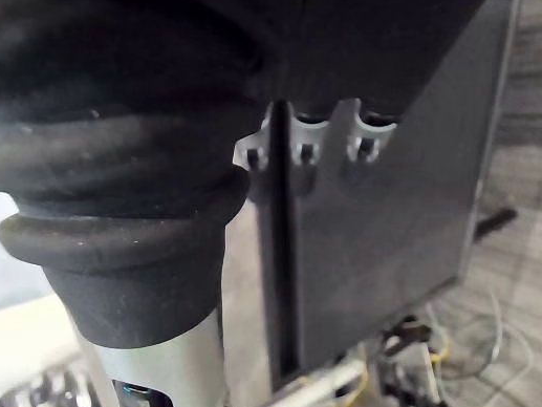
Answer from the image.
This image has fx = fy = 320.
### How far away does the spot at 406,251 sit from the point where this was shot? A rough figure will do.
Somewhere near 441 mm.

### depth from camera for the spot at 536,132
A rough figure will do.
I'd estimate 575 mm.

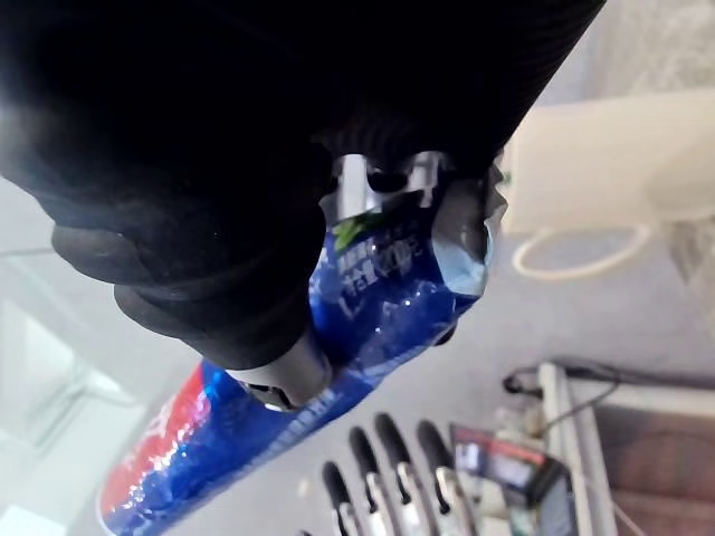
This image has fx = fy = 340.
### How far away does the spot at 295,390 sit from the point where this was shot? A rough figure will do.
Somewhere near 83 mm.

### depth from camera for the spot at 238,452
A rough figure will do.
I'd estimate 101 mm.

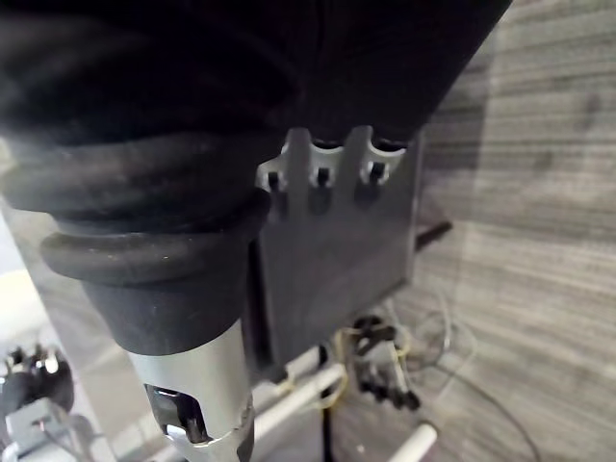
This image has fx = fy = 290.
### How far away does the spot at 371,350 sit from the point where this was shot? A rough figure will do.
Somewhere near 1033 mm.

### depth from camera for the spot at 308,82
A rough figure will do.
I'd estimate 63 mm.

